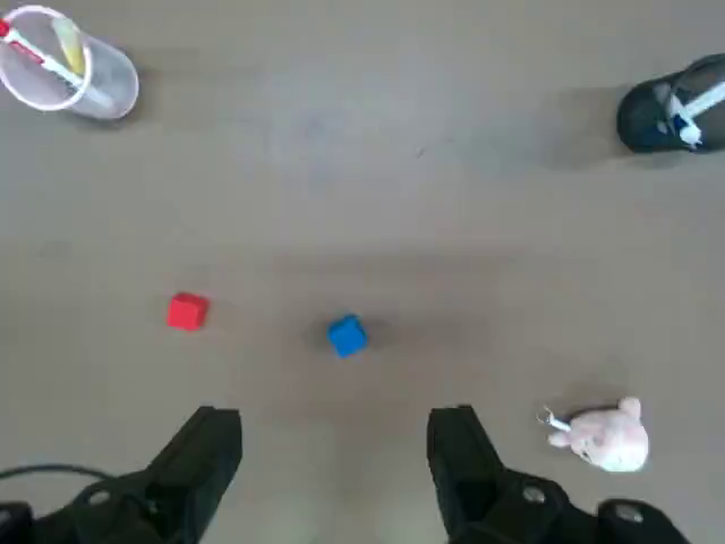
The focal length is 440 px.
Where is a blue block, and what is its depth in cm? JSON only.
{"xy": [346, 333], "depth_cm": 53.2}
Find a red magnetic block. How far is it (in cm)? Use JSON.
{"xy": [187, 308], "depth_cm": 51.8}
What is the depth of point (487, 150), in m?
0.524
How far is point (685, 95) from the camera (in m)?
0.437
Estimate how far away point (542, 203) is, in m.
0.537
